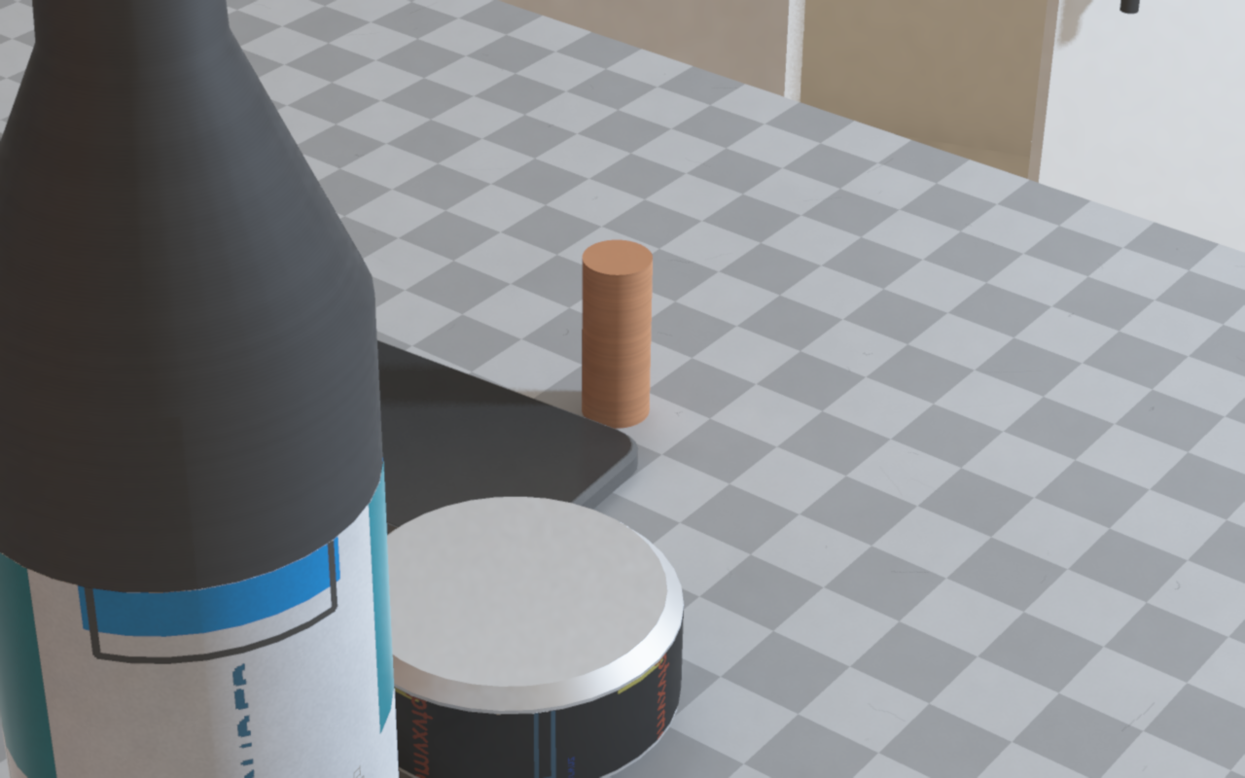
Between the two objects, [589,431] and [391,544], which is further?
[589,431]

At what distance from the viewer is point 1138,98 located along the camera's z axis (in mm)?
1544

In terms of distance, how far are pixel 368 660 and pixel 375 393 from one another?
2.11 inches

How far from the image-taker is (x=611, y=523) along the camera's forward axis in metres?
0.656

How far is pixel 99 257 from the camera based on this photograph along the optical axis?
1.372 feet

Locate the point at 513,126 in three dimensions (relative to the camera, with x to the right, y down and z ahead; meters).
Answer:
(-0.039, -0.094, 0.918)

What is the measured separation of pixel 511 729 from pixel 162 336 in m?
0.209

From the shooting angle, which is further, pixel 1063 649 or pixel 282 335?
pixel 1063 649

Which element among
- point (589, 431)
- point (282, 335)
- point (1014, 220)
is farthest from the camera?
point (1014, 220)

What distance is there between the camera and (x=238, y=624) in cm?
45.0

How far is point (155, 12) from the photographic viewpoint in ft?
1.341

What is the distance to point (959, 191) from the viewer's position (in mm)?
882

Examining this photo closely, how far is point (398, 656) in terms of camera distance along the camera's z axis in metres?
0.610

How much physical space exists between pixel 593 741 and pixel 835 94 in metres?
1.674

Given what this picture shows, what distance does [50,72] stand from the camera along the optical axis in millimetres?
417

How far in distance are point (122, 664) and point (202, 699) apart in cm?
1.6

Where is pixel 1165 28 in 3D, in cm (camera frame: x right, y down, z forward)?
(32.3, -21.4, 152.3)

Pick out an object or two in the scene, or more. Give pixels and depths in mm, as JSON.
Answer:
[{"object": "cylinder", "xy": [616, 333], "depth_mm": 738}]
